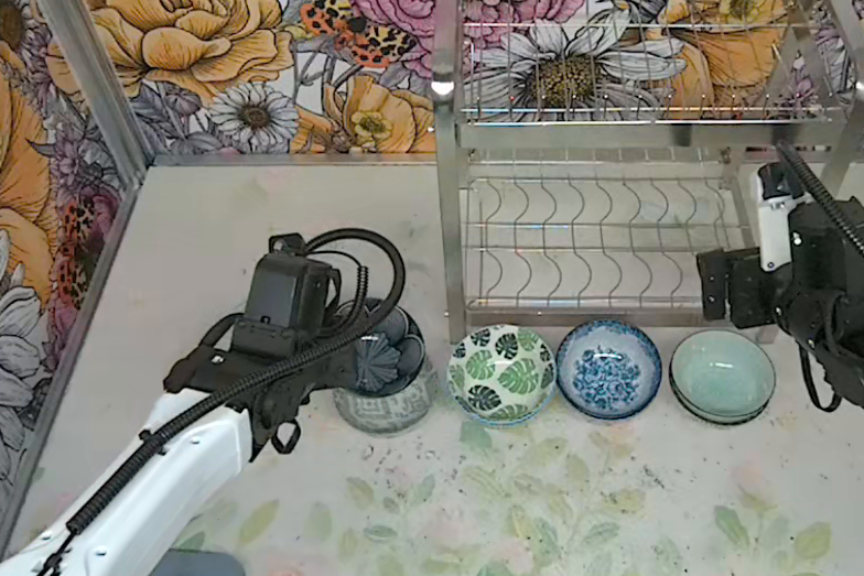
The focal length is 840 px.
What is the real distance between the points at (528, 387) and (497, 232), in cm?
23.0
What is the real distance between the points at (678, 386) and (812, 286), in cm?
31.2
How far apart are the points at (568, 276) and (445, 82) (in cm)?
38.1
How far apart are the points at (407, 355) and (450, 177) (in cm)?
22.1
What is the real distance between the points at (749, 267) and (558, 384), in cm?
28.1
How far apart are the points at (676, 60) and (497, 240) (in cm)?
35.3
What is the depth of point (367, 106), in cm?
119.4
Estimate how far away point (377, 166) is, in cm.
123.1
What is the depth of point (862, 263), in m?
0.608
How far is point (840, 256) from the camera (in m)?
0.606
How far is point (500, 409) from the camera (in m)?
0.945
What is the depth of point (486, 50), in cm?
113.1
